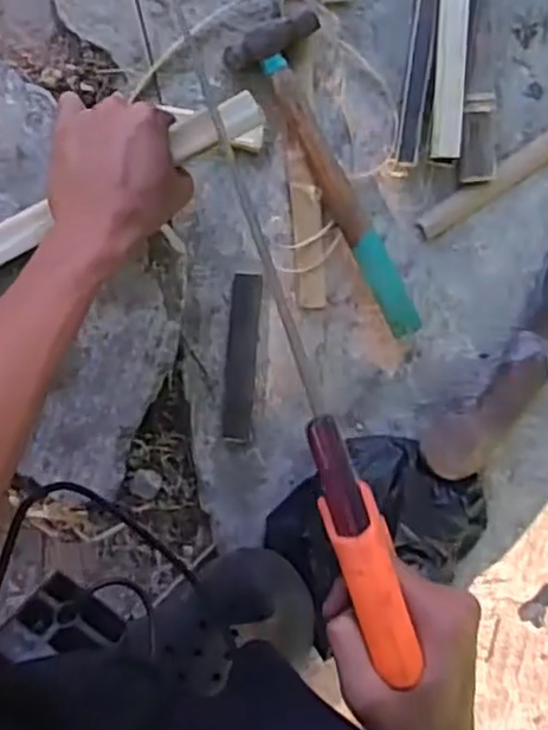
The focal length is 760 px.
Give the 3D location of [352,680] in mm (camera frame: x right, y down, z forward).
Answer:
(42, 172, 430)

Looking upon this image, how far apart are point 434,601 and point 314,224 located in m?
0.334

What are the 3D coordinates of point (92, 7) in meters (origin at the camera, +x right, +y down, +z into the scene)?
(-0.148, -0.292, 0.597)

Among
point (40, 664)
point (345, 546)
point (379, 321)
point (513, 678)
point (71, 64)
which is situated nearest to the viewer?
point (40, 664)

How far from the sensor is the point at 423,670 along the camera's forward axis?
1.402 ft

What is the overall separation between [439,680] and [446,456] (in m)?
0.275

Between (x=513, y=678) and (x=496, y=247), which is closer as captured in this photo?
(x=496, y=247)

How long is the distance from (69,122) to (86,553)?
1.293ft

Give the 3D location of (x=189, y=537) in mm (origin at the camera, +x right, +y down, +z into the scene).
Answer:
(-78, 158, 706)

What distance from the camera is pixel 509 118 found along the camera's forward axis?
2.178ft

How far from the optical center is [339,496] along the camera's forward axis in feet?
1.452

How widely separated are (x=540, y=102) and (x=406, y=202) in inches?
5.91

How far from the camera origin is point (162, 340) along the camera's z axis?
60.7 cm

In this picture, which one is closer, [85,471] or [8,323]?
[8,323]

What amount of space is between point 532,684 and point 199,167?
58.8 centimetres

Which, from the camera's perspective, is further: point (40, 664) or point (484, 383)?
point (484, 383)

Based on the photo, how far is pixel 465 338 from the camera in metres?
0.693

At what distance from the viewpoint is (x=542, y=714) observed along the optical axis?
0.784 m

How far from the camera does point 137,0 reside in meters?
0.594

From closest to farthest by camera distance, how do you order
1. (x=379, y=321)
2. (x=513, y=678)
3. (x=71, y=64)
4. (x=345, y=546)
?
(x=345, y=546) < (x=71, y=64) < (x=379, y=321) < (x=513, y=678)

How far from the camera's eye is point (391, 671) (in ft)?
1.402

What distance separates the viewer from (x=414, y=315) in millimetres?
657

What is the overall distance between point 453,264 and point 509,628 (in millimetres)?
356
